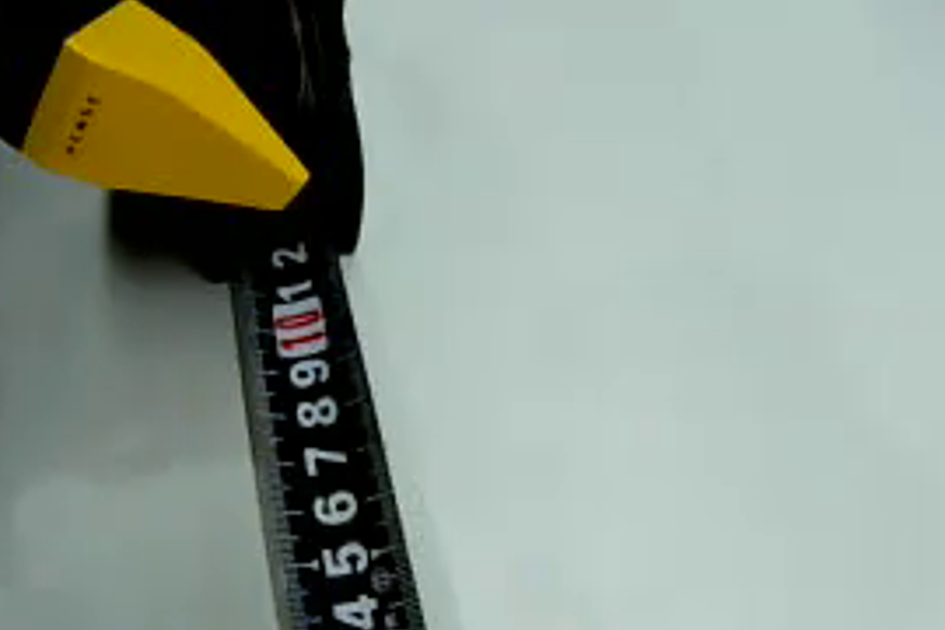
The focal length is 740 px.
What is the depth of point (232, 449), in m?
0.158
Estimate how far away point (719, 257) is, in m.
0.165
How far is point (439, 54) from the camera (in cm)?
20.1
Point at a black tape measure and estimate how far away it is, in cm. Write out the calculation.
Pixel: (351, 624)
Edge pixels: (270, 563), (399, 532)
Span in the image = sqrt((399 - 270)^2 + (563 - 532)^2) = 133 px
Physical span ≈ 2.3 cm
Depth = focal length * physical span / span in the image = 740 * 2.3 / 133 = 12.8 cm
